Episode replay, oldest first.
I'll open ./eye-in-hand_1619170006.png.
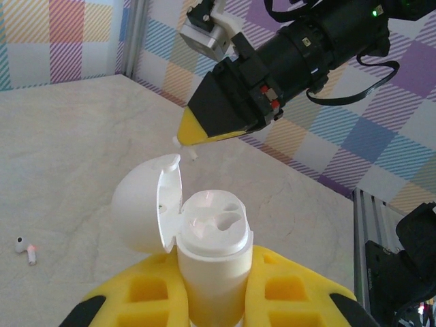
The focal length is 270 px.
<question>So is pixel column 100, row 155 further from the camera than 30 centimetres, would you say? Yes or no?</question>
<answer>yes</answer>
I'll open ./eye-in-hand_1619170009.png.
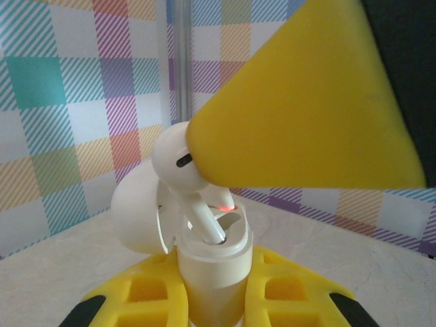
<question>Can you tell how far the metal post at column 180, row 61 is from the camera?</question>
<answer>75.6 centimetres</answer>
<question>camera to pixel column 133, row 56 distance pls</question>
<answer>64.8 centimetres</answer>
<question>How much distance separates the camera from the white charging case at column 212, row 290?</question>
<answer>6.6 centimetres</answer>
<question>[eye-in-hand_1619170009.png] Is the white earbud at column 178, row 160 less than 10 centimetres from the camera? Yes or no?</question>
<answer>yes</answer>
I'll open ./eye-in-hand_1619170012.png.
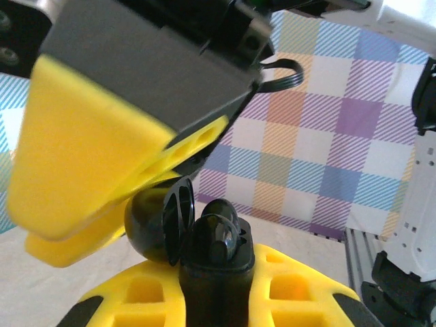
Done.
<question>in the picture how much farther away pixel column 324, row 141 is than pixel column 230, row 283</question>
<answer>62.1 centimetres</answer>
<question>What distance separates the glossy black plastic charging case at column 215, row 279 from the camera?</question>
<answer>6.2 centimetres</answer>
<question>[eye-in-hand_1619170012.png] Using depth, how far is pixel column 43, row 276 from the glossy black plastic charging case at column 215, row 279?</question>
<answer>54.0 centimetres</answer>
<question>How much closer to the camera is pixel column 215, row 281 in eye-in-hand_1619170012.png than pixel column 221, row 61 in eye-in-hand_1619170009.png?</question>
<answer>65.7 centimetres</answer>
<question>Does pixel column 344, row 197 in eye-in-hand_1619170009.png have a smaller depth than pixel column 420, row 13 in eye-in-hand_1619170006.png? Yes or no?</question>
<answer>no</answer>
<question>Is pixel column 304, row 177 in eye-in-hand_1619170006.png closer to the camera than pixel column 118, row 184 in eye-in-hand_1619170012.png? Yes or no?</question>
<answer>no</answer>
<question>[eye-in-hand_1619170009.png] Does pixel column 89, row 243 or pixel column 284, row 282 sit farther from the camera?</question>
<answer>pixel column 89, row 243</answer>
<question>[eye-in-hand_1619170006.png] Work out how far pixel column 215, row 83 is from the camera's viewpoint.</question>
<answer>23.3 centimetres</answer>
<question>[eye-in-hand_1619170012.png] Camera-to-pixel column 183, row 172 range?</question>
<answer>12.2 centimetres</answer>
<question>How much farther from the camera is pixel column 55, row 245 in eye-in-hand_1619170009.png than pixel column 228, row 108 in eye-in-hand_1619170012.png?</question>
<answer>44.0 centimetres</answer>
